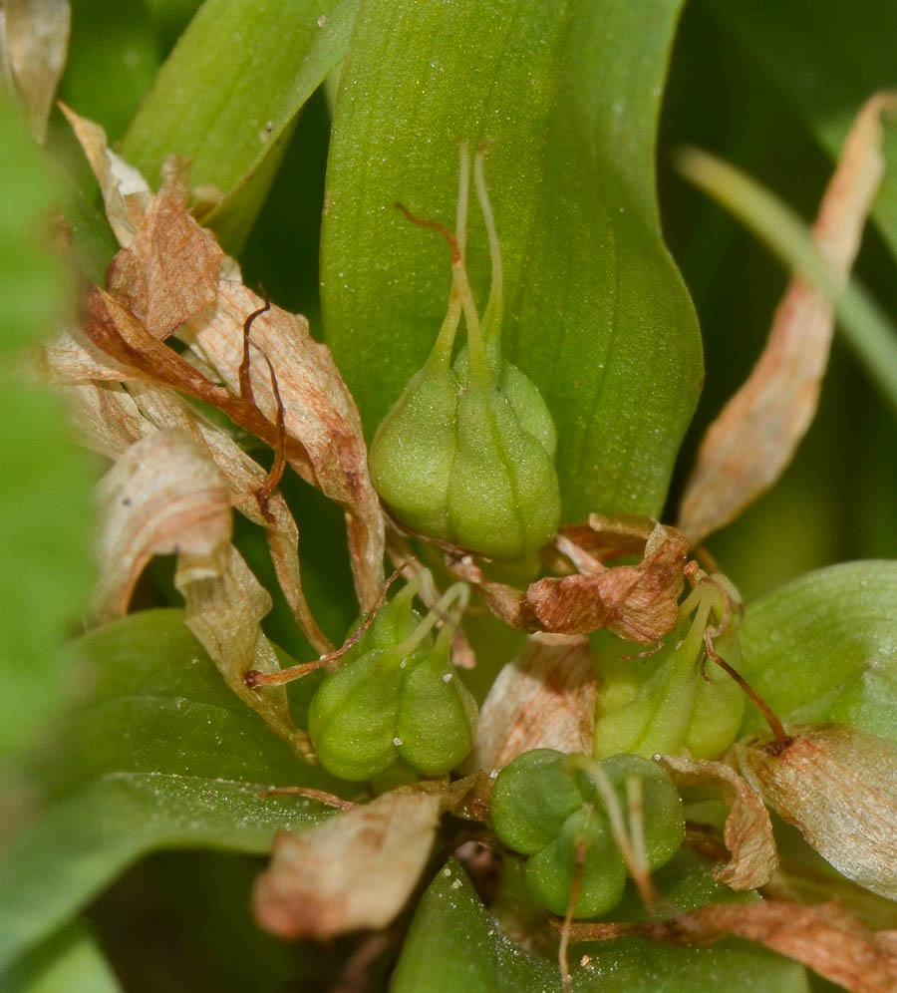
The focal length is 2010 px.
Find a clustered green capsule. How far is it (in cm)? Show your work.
Pixel: (470, 425)
Edges: (461, 147), (476, 550)
Span in the image = √((476 - 461)² + (550 - 147)²) = 403 px
Physical span ≈ 2.0 cm
Distance from the camera = focal length · physical span / span in the image = 2010 · 2.0 / 403 = 10.0 cm
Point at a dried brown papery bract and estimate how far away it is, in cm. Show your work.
Pixel: (214, 335)
Edges: (67, 112), (382, 582)
Span in the image = √((382 - 67)² + (582 - 112)²) = 566 px
Physical span ≈ 2.9 cm
Distance from the camera = focal length · physical span / span in the image = 2010 · 2.9 / 566 = 10.3 cm
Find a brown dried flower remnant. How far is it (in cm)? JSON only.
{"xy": [348, 866], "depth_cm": 8.9}
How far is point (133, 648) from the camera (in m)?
0.094
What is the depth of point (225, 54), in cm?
11.4
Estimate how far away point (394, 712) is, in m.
0.098
